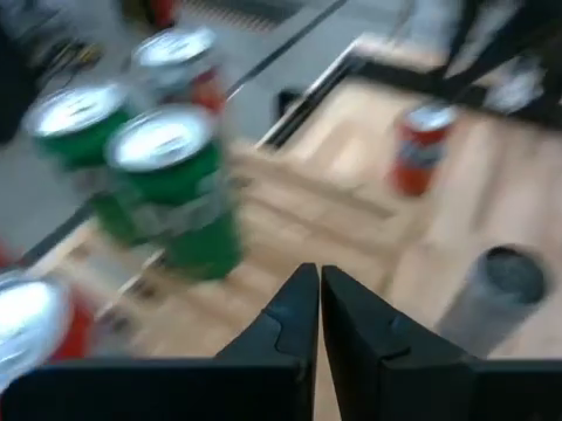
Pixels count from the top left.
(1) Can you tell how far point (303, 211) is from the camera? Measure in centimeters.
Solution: 33.6 centimeters
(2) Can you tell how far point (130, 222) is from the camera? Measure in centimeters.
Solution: 28.5 centimeters
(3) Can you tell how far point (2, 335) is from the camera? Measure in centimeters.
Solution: 14.2 centimeters
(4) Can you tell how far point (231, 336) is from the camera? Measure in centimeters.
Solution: 26.5 centimeters
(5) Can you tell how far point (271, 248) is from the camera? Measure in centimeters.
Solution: 31.0 centimeters
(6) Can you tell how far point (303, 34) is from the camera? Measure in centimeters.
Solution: 266.3 centimeters
